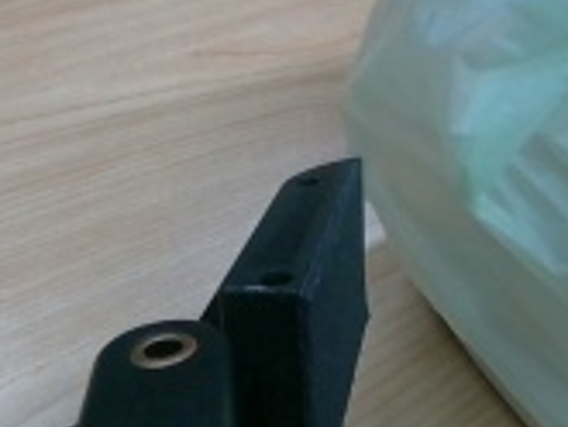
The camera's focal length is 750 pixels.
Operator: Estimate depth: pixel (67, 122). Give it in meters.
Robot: 0.272 m.
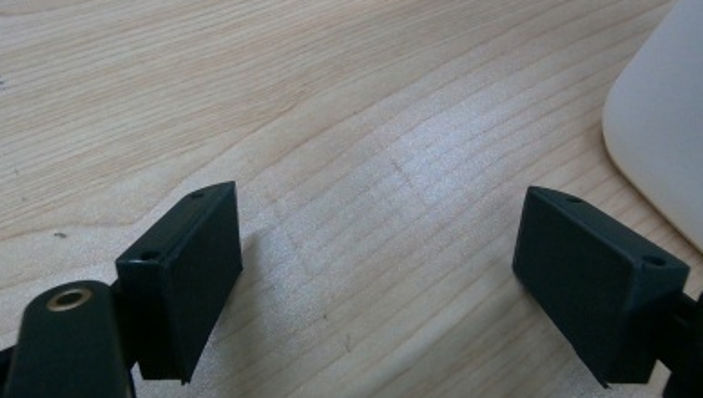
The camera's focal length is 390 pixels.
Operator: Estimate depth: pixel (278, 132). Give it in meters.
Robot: 0.123 m.
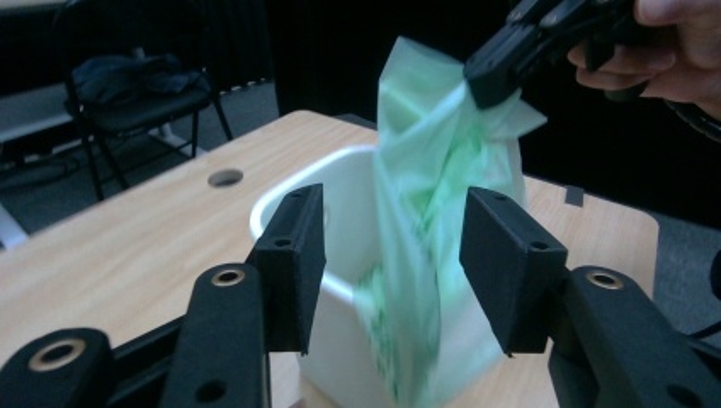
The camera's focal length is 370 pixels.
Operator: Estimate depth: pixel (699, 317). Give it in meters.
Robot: 1.000 m.
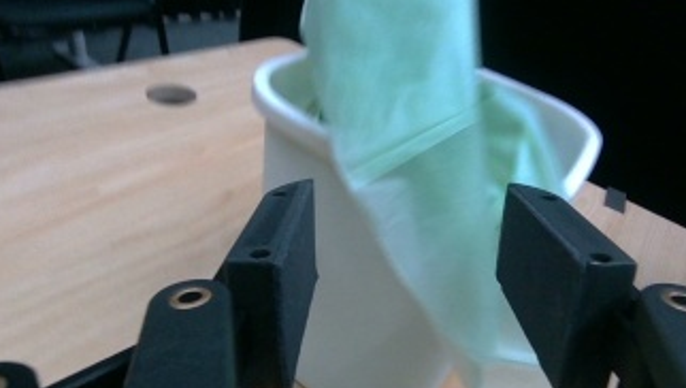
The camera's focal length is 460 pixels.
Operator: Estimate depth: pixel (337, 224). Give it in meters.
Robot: 0.175 m.
